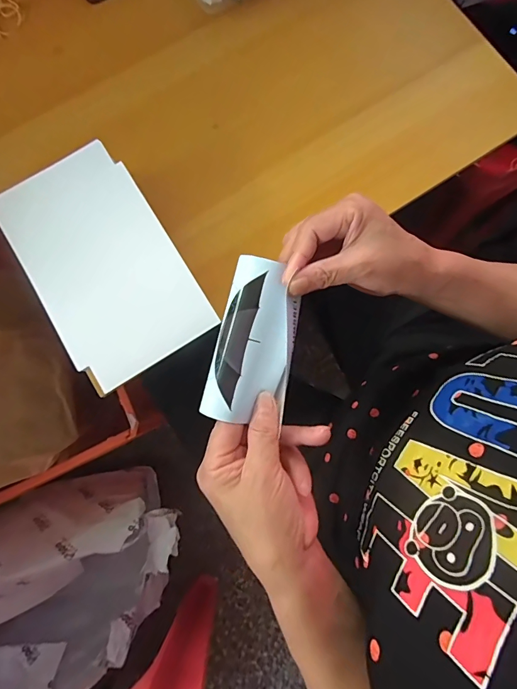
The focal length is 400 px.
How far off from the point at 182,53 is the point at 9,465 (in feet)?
1.94

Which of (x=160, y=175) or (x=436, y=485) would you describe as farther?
(x=160, y=175)

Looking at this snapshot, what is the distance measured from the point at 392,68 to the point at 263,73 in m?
0.16

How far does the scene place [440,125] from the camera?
0.46 meters

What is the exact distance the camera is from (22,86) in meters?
0.45

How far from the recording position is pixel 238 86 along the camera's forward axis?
43.2 cm

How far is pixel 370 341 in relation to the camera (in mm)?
483

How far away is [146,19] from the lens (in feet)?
1.44

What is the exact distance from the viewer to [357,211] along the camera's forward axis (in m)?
0.27

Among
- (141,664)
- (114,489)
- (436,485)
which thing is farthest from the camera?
(141,664)

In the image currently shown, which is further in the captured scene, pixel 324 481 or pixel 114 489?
pixel 114 489

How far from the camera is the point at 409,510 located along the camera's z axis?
0.874 ft

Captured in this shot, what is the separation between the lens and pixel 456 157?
44.8 cm

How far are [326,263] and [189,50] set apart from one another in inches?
14.04

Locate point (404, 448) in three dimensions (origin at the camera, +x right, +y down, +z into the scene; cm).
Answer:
(10.8, 7.5, 30.3)

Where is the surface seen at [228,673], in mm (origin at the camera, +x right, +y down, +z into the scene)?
(-65, 698, 924)

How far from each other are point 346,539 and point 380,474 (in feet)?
0.34

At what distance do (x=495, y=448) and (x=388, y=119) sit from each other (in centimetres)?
39.6

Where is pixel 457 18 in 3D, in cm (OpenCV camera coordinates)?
(24.1, -39.6, 44.6)

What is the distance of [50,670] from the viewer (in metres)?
0.80

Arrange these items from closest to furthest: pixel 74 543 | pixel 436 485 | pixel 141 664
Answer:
pixel 436 485 < pixel 74 543 < pixel 141 664

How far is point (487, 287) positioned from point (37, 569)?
794 millimetres
